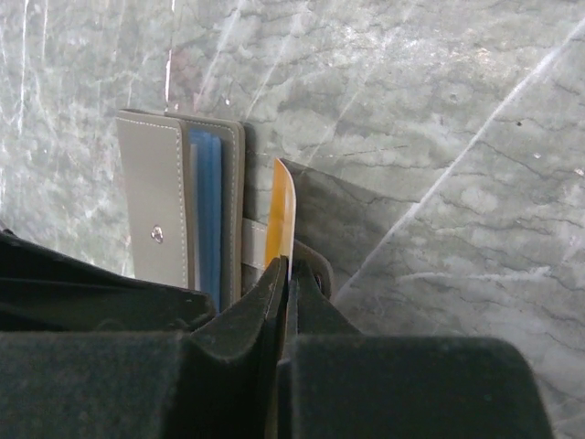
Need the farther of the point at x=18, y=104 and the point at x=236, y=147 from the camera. the point at x=18, y=104
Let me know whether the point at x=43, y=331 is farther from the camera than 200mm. no
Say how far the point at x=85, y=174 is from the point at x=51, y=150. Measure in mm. 53mm
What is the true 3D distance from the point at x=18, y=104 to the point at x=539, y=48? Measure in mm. 361mm
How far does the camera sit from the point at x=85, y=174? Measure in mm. 273mm
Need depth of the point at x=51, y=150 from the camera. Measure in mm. 301mm
